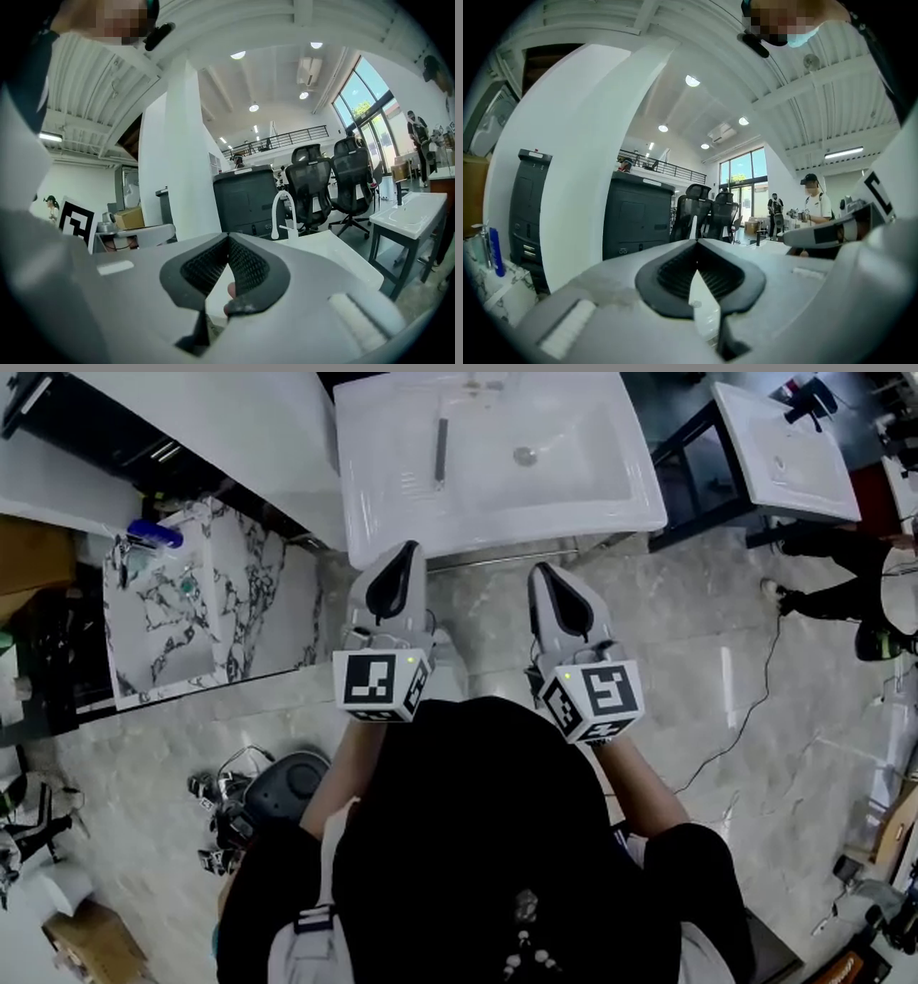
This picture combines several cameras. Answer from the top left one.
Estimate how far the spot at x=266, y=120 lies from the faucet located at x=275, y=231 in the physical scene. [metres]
roughly 6.33 m
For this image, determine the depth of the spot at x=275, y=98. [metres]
roughly 4.72 m
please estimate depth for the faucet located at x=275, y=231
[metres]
roughly 0.38 m
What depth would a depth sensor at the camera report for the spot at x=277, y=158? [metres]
roughly 5.50 m
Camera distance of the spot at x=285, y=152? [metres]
roughly 5.18 m
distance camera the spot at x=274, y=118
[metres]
roughly 5.19 m
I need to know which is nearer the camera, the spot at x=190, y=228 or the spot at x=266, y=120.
the spot at x=190, y=228
